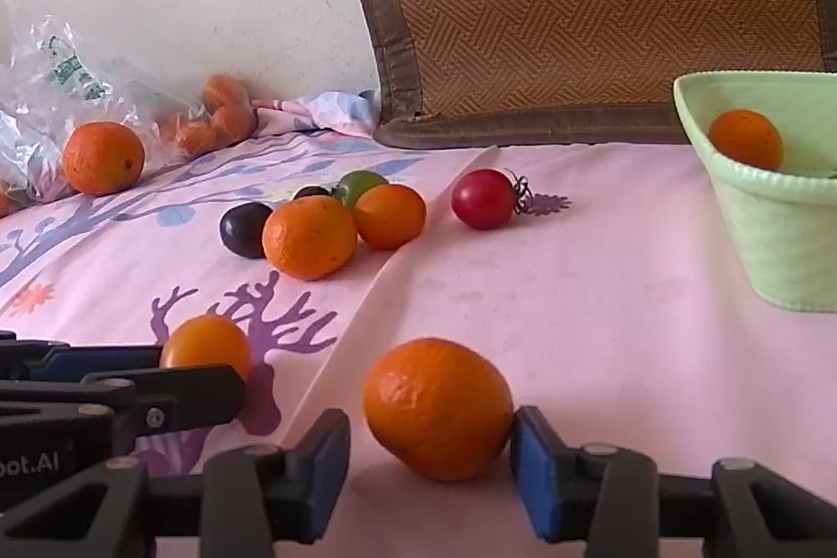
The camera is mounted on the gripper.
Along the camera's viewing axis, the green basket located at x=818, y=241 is 16.6 cm out.
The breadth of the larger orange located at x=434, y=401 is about 3.4 cm.
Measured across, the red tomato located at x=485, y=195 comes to 2.9 cm.
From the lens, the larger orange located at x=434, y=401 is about 13.0 cm away.
